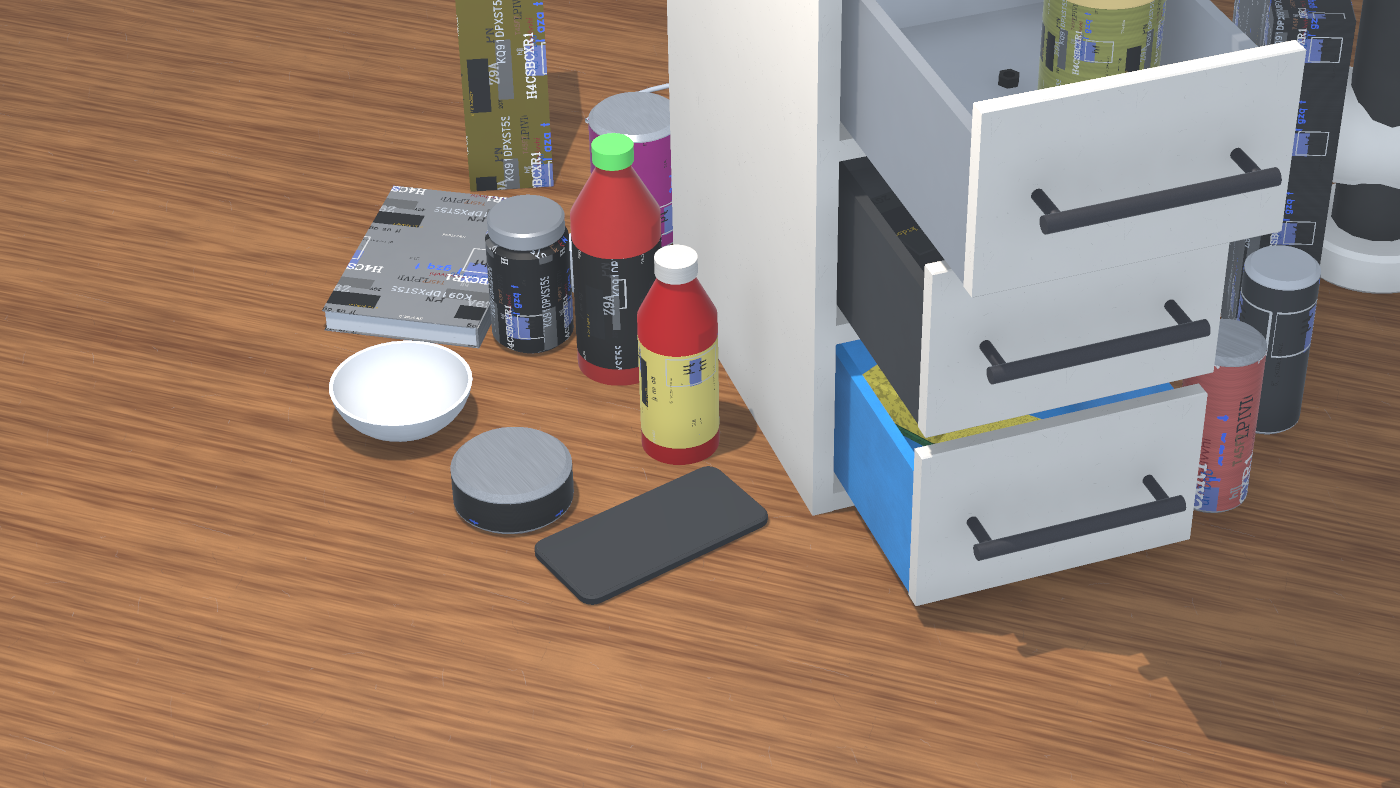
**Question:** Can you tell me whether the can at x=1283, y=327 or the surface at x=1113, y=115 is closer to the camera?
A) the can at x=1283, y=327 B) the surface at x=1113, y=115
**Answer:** B

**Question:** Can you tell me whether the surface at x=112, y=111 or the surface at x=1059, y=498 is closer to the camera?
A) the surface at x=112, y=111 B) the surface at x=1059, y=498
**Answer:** B

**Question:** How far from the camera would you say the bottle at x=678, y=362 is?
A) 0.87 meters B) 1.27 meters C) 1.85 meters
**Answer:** C

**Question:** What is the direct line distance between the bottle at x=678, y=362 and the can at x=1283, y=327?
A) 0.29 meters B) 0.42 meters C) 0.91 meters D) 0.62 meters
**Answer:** B

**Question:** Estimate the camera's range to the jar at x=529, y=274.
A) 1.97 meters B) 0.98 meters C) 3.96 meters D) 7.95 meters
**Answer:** A

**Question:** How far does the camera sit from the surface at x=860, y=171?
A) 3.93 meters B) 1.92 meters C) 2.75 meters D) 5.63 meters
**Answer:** B

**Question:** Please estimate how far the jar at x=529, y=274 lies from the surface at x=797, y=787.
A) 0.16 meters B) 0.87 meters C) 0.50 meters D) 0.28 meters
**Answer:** C

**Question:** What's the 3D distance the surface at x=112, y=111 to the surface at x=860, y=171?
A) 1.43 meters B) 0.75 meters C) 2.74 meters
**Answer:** B

